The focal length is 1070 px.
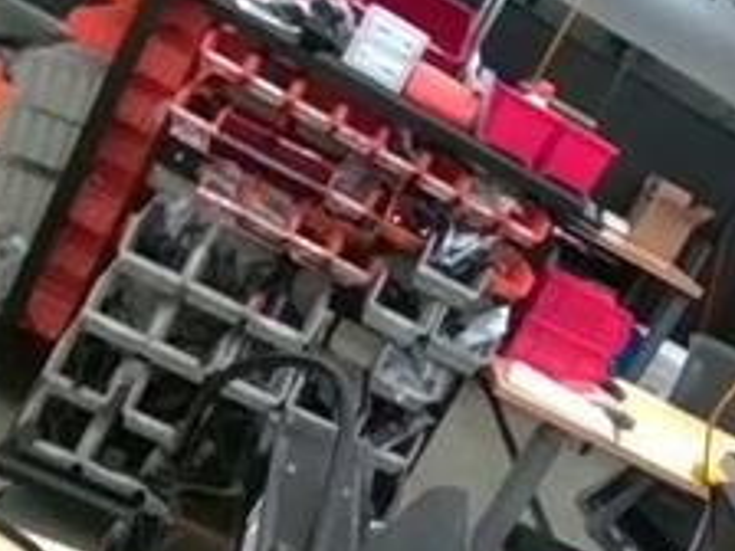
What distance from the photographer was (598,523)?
3064 millimetres

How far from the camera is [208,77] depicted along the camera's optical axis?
7.552 feet

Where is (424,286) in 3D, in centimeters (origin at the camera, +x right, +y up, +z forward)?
(13.0, -2.7, 232.8)

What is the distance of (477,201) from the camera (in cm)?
232.5

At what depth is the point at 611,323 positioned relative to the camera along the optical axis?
2.634 m

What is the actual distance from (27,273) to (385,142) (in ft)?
3.440

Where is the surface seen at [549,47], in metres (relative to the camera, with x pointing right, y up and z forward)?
(0.876, 1.079, 5.083)

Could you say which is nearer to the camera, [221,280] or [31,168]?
[221,280]

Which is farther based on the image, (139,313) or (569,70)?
(569,70)

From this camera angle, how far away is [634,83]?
202.26 inches

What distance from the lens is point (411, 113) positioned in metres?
2.274

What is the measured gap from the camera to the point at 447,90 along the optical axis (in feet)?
7.566

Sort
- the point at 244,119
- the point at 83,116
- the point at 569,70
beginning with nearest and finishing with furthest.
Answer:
the point at 244,119
the point at 83,116
the point at 569,70

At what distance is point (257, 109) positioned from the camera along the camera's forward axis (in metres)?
2.319

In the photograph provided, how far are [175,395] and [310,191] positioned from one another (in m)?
0.548

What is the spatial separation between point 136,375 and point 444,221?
0.760 m

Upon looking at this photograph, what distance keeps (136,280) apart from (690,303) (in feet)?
10.769

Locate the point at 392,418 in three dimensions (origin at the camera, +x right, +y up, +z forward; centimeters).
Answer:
(6.0, -32.3, 239.8)

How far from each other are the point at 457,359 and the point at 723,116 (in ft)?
10.966

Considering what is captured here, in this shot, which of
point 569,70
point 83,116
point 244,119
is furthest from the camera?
point 569,70

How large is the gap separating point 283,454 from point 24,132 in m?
2.523

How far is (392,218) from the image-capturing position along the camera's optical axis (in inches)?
92.72
